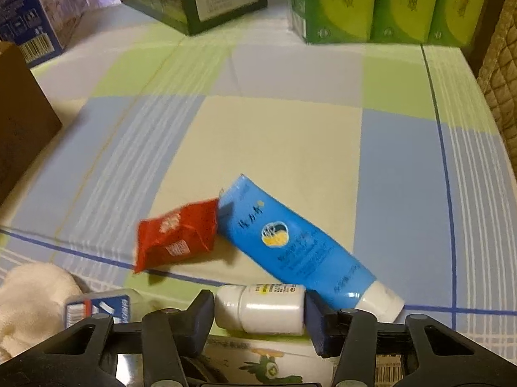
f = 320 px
[request] Let me know the depth of the blue box at (x=26, y=17).
[reply] 28.9 centimeters, roughly.
[request] How far should the jaws open to grab the red candy packet?
[reply] Approximately 3.1 centimeters.
[request] What's the straight distance from the red candy packet at (x=183, y=233) over to the blue box at (x=26, y=17)?
[reply] roughly 43.4 centimeters
